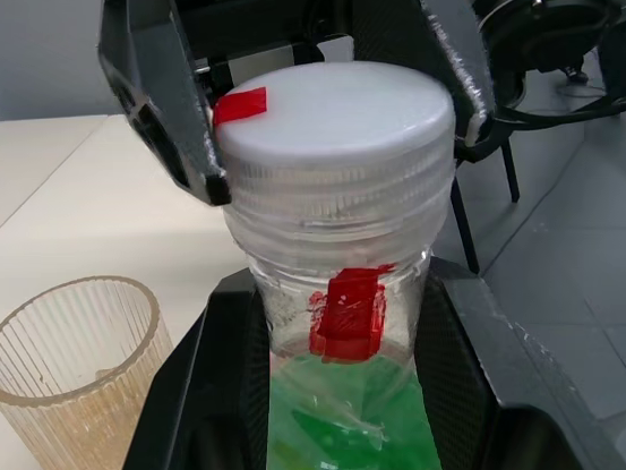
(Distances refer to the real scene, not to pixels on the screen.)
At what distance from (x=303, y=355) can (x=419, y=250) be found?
2.8cm

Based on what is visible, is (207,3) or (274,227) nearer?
(274,227)

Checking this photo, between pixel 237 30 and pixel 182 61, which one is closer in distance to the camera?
pixel 182 61

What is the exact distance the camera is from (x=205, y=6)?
11.1 centimetres

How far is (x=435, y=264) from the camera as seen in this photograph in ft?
0.251

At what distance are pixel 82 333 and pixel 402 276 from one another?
0.603 ft

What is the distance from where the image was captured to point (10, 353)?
0.597 feet

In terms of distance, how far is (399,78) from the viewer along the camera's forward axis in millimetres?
70

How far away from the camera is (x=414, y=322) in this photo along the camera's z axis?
7.7 centimetres

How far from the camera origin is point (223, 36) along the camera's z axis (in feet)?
0.386

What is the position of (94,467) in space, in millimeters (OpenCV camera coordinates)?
(-88, 94, 176)

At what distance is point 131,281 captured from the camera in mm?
208

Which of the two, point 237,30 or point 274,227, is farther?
point 237,30

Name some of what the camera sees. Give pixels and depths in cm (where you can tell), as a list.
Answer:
- glass (73, 390)
- juice bottle (345, 436): 9.5 cm

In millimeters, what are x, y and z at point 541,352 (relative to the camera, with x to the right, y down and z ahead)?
(32, 16, 63)

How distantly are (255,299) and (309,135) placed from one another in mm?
29

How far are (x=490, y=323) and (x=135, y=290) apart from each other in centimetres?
17.8

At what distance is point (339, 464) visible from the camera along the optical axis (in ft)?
0.317
